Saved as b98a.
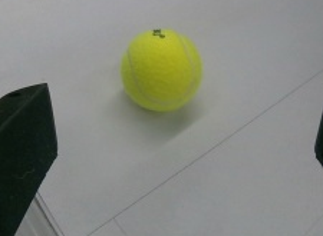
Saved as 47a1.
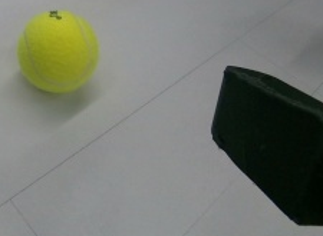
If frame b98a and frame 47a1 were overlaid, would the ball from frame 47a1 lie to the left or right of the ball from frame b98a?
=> left
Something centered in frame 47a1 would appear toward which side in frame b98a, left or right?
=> right
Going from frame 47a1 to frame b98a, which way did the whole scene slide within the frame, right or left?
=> right
